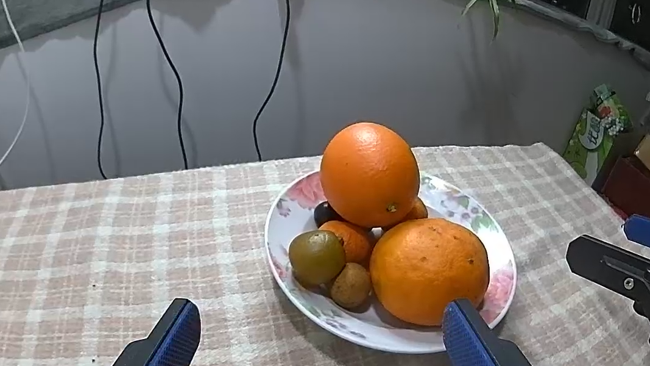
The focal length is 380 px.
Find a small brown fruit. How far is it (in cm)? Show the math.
Position in the image: (351, 284)
Edge pixels: (343, 307), (361, 265)
Span in pixels = √((361 - 343)² + (307 - 265)²) = 46 px
Actual span ≈ 2.8 cm
Depth = focal length × actual span / span in pixels = 380 × 2.8 / 46 = 23.1 cm
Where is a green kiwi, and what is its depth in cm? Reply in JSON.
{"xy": [315, 260], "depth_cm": 21.1}
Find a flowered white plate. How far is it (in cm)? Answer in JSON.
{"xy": [503, 280], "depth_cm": 23.4}
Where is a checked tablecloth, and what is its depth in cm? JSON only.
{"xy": [86, 261], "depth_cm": 23.8}
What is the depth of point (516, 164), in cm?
42.7
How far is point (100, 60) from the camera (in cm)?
40.2
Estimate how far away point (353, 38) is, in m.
0.495
